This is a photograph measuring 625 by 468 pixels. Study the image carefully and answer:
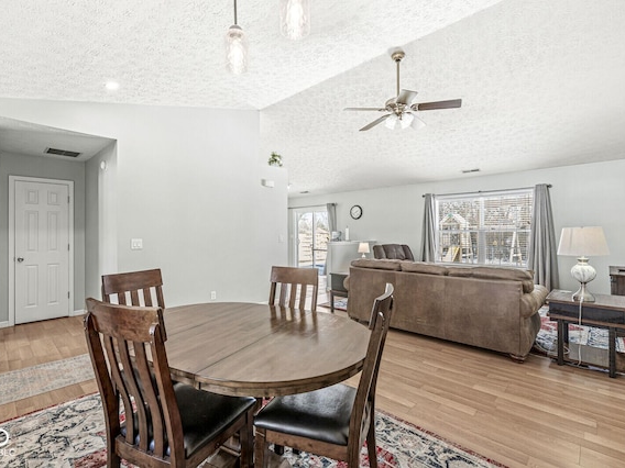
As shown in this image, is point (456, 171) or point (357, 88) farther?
point (456, 171)

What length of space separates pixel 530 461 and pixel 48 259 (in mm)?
5644

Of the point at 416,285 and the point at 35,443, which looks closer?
the point at 35,443

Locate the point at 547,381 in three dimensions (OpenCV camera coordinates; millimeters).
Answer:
(1907, 1204, 2693)

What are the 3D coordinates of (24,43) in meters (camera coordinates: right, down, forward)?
(-1.95, -1.29, 2.12)

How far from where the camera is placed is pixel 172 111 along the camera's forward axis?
3914 millimetres

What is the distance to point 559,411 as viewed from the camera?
226 cm

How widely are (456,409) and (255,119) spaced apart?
418cm

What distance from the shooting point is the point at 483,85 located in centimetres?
405

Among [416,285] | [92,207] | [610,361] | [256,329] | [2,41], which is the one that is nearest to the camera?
[256,329]

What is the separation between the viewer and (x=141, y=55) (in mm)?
2561

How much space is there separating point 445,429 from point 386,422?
35cm

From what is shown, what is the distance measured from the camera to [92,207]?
453cm

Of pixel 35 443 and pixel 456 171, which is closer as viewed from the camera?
pixel 35 443

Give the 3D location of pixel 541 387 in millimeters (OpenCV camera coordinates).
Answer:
(1800, 1207, 2602)

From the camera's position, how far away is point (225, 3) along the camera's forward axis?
84.1 inches

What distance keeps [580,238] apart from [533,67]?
1988mm

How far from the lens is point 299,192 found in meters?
9.27

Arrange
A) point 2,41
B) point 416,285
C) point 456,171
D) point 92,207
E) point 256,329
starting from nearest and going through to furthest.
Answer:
point 256,329, point 2,41, point 416,285, point 92,207, point 456,171

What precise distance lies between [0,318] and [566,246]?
6.59 m

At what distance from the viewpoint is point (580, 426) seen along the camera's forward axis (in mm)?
2090

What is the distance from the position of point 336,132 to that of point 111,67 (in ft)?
11.8

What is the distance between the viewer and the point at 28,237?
4.27 m
